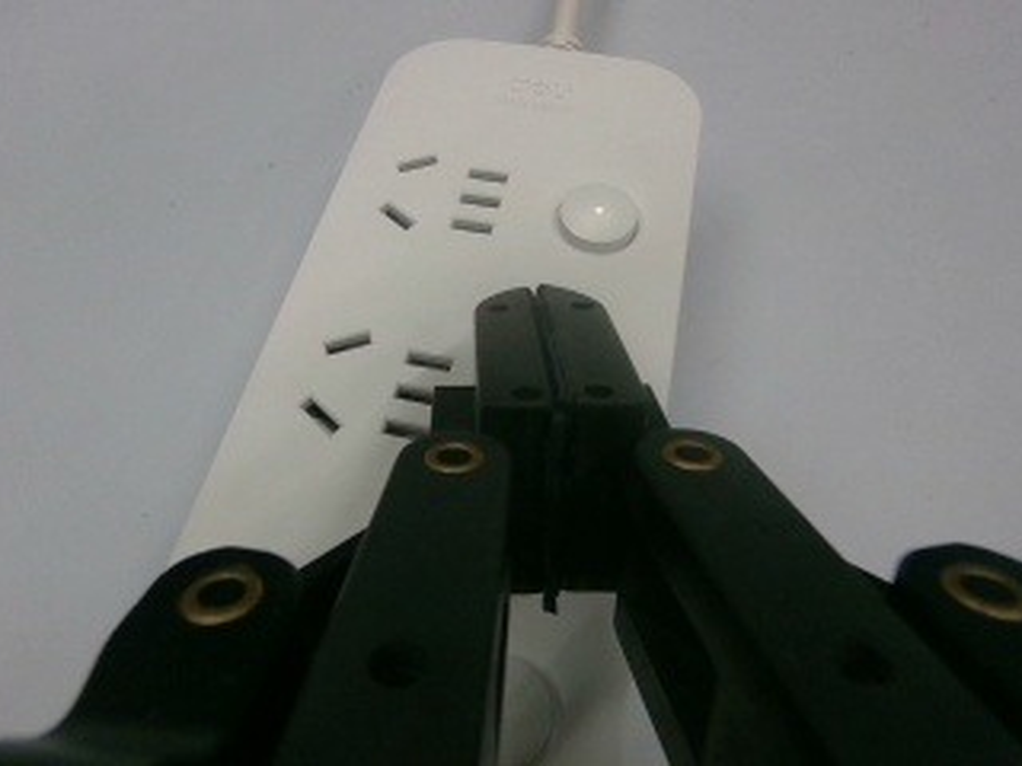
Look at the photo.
- the round white button near 598,218 z-depth (meters): 0.13
